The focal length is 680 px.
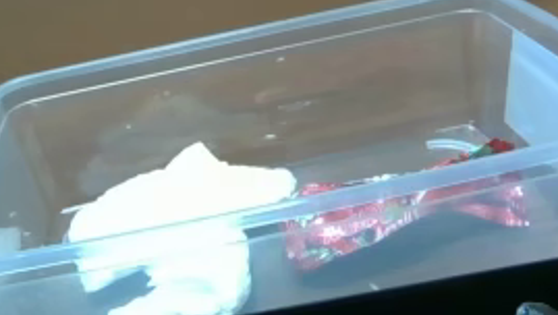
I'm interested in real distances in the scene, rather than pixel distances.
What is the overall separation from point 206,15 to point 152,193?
0.827ft

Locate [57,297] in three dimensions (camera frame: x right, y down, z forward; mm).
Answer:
(-97, 61, 289)

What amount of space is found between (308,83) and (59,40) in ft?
0.87

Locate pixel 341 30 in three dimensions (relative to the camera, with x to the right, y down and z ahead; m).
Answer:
(0.039, -0.082, 0.435)

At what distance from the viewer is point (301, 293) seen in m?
0.31

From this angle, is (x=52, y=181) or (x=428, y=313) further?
(x=52, y=181)

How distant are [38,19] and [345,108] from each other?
296 mm

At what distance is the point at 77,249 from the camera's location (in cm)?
27.0

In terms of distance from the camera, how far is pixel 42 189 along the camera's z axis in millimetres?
426

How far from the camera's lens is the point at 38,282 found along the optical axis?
27.8cm

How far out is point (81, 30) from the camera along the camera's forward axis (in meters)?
0.59

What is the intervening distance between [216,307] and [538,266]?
13.7 cm

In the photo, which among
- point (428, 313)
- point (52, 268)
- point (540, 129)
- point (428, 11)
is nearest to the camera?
point (52, 268)

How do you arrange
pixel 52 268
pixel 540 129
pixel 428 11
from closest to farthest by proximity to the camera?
pixel 52 268, pixel 540 129, pixel 428 11

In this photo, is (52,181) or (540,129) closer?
(540,129)

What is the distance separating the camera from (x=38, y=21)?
0.57 metres

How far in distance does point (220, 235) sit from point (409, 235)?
0.08 metres

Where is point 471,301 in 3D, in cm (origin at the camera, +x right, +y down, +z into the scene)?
(7.8, 5.9, 30.0)

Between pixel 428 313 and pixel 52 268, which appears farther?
pixel 428 313

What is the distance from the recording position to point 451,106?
0.47 metres

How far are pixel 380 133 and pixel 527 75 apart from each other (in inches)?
4.22

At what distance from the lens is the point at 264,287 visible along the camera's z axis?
1.011 feet

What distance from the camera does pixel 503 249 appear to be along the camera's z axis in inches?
12.41
